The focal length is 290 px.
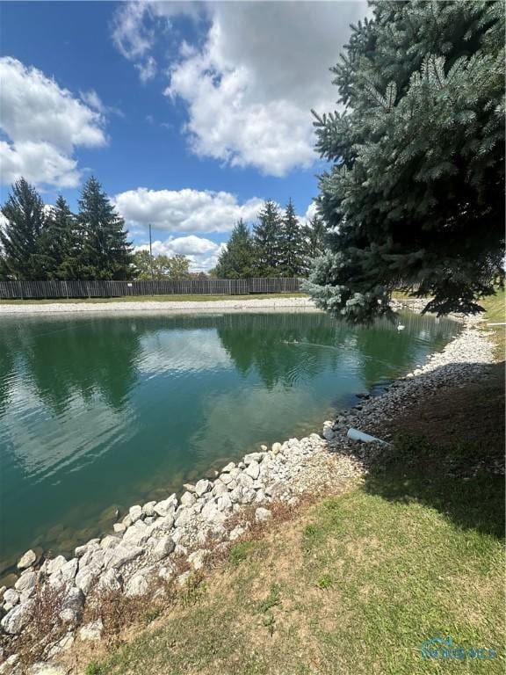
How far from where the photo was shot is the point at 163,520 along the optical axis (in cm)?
461

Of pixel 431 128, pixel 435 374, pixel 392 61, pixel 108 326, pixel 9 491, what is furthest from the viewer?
pixel 108 326

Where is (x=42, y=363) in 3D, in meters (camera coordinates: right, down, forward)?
(-10.51, 1.29, 14.25)

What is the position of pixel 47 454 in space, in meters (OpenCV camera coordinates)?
(-5.00, 2.86, 6.95)

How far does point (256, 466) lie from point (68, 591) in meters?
3.29

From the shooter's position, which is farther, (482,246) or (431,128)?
(482,246)

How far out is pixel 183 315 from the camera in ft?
102

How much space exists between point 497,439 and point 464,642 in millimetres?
3312

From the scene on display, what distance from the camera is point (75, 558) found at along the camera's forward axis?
13.6ft

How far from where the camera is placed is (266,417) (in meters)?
8.48

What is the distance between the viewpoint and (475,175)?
2.85 metres

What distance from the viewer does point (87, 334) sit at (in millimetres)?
21281

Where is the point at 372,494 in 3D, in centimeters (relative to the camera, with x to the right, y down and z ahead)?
(176, 231, 420)

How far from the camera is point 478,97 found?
250 centimetres

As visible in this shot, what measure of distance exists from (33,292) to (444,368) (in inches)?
1860

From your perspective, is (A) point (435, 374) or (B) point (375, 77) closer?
(B) point (375, 77)

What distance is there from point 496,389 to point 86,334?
23.3 metres

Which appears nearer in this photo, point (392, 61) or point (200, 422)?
point (392, 61)

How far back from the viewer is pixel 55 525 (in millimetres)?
4977

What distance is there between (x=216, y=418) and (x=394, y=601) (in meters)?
6.33

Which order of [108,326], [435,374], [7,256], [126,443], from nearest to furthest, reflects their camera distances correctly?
[126,443], [435,374], [108,326], [7,256]

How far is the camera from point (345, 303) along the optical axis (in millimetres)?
4395

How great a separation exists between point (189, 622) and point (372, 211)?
5151 mm
